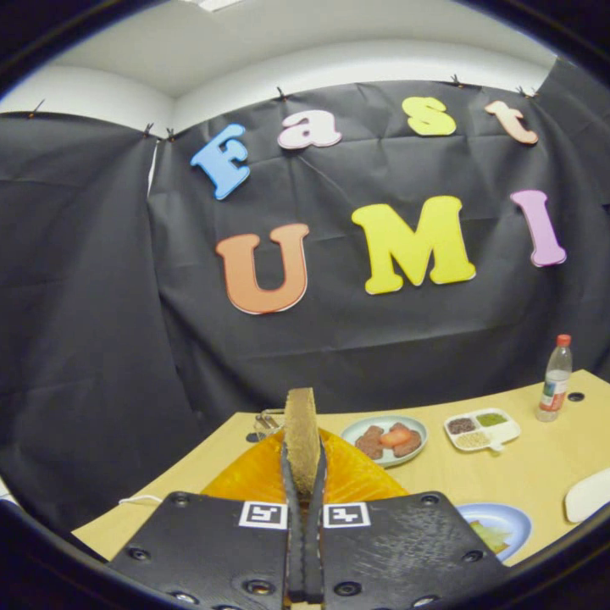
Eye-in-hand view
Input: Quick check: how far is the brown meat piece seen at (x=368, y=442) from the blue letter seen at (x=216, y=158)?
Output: 121.8 centimetres
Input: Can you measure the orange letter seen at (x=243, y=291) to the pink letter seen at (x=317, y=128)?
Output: 75.7 centimetres
